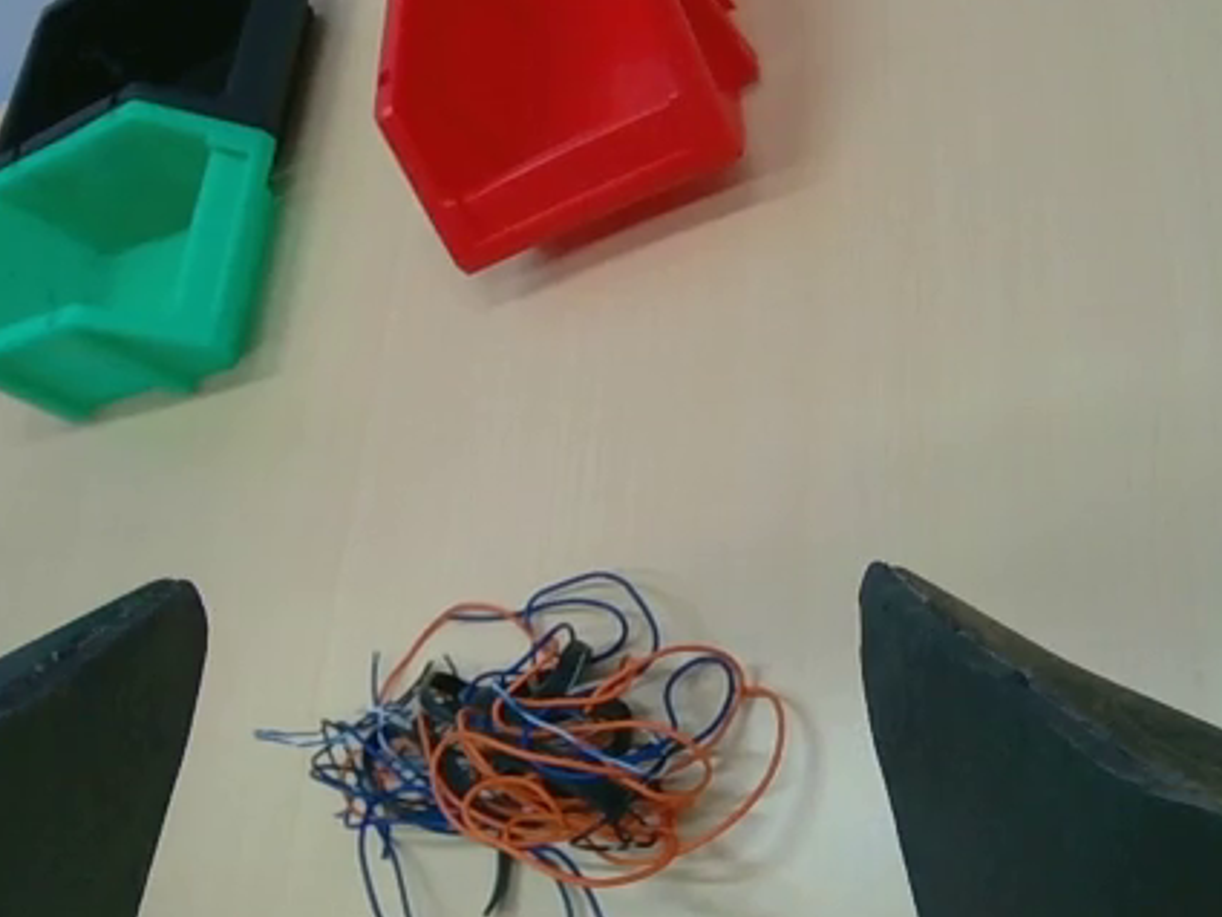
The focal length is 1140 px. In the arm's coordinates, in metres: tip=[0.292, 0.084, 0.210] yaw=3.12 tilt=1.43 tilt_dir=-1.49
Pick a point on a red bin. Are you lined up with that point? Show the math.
Red bin: at (566, 70)
Where the gripper would land if lowered straight down: (981, 836)
Offset right in the image ≈ -0.107 m
Offset up in the image ≈ 0.320 m
Image right, in the arm's axes = (cos(yaw), sin(yaw)) = (cos(3.12), sin(3.12)) = (-1.000, 0.022)
Image up, in the arm's axes = (-sin(yaw), cos(yaw)) = (-0.022, -1.000)
Move = offset right × image right + offset up × image up = -0.107 × (-1.000, 0.022) + 0.320 × (-0.022, -1.000) = (0.100, -0.322) m
Goal = tip + move = (0.292, 0.084) + (0.100, -0.322) = (0.392, -0.238) m
Length of the move = √(0.100² + (-0.322)²) = 0.337 m
Lined up (within 0.02 m)? 0.337 ≥ 0.02, so no
